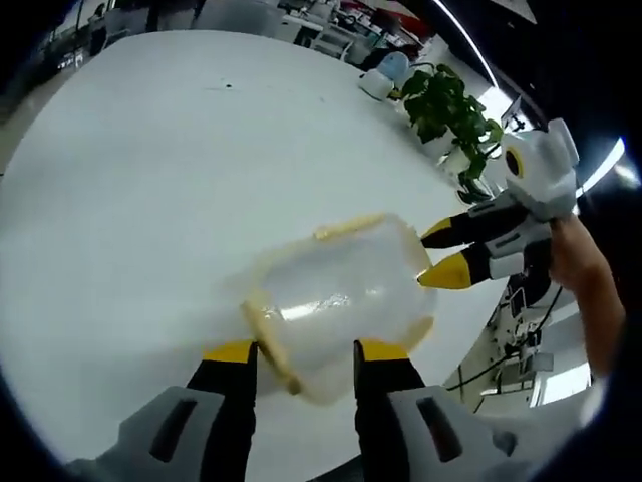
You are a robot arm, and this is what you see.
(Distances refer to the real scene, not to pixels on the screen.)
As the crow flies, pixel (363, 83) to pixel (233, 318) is 78 cm.
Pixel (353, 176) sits 31 cm from the camera.
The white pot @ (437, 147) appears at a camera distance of 53 cm.
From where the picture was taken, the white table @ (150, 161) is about 18 cm away.
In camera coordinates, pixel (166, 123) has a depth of 20 cm.
